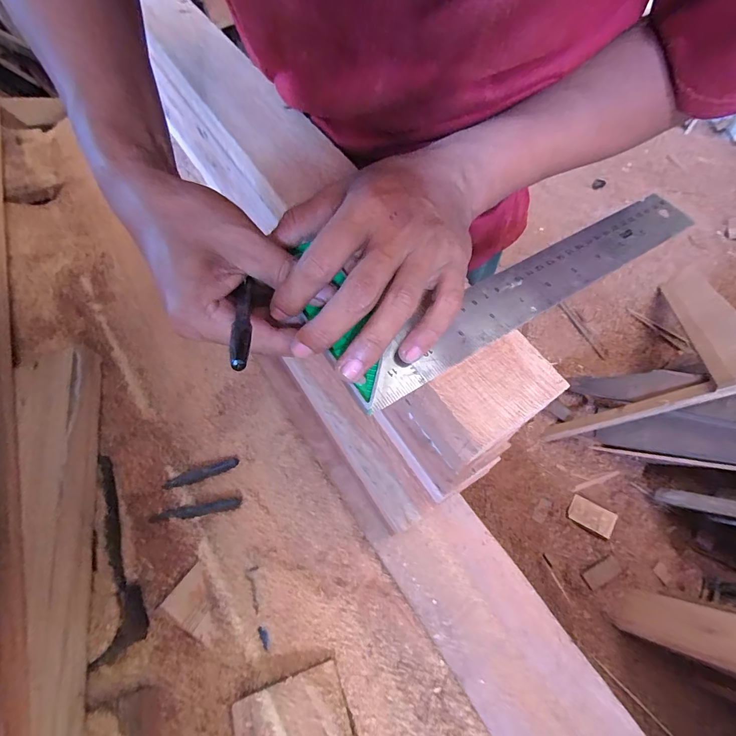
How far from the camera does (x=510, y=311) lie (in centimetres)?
23.6

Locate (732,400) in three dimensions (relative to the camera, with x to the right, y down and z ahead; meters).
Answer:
(1.056, 0.095, 1.100)

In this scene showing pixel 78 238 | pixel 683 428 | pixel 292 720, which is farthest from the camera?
pixel 683 428

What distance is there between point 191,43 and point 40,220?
63.9 centimetres

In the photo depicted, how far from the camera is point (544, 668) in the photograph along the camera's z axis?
1.294ft

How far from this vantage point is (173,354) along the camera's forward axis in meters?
0.64

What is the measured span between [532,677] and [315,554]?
0.26 m

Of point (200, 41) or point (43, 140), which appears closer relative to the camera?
point (200, 41)

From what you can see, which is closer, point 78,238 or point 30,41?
point 30,41

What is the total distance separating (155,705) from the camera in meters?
0.41

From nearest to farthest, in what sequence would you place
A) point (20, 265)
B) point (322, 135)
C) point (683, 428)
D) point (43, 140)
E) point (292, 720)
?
point (322, 135), point (292, 720), point (20, 265), point (43, 140), point (683, 428)

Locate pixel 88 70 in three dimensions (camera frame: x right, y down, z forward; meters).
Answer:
(-0.153, -0.162, 0.207)

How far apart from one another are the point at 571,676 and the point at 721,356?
1192mm

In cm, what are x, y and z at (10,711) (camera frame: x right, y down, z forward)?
(-32.0, 30.7, 34.0)

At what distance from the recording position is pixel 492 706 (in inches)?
14.95

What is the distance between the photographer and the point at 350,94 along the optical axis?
267 mm

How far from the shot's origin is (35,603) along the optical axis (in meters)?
0.39

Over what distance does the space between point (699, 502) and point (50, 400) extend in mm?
1568

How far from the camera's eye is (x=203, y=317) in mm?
201

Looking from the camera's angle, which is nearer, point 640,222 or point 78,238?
point 640,222

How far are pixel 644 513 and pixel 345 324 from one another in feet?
4.74

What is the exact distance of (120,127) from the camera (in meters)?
0.21

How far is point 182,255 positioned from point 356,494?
359 millimetres
